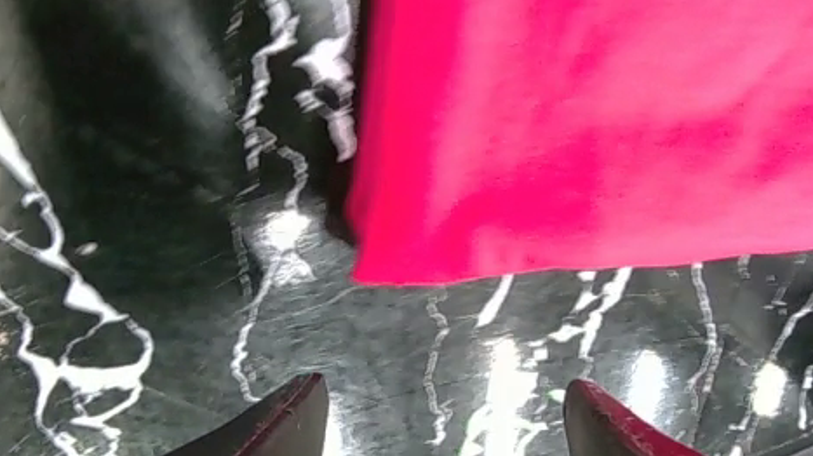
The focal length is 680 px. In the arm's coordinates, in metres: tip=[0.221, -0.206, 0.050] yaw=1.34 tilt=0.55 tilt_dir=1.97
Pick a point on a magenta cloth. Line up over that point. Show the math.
Magenta cloth: at (627, 75)
Going straight down, the gripper lands at: (376, 305)
Error right in the picture ≈ 0.059 m
Error up in the picture ≈ 0.058 m
Picture right, in the arm's axes = (cos(yaw), sin(yaw)) = (cos(1.34), sin(1.34)) = (0.229, 0.973)
Picture up, in the arm's axes = (-sin(yaw), cos(yaw)) = (-0.973, 0.229)
Move = error right × picture right + error up × picture up = 0.059 × (0.229, 0.973) + 0.058 × (-0.973, 0.229) = (-0.043, 0.071) m
New position = tip + move = (0.221, -0.206) + (-0.043, 0.071) = (0.178, -0.135) m
Distance to move = √((-0.043)² + 0.071²) = 0.083 m
Lined up before the move (within 0.02 m)? 0.083 ≥ 0.02, so no
